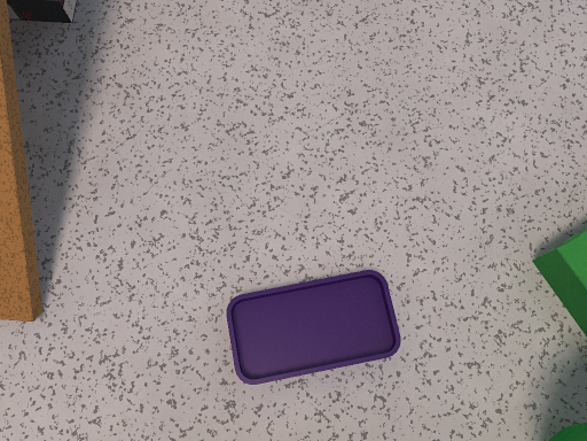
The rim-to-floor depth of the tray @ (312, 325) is 0.3 inches.
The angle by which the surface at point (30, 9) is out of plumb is 0°.
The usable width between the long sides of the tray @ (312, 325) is 1.4 inches.
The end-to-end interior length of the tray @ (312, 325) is 2.9 inches.
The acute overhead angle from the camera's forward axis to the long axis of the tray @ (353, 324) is 79°.
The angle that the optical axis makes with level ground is 74°.
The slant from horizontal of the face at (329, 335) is 0°.
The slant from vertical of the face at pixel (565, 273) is 0°.
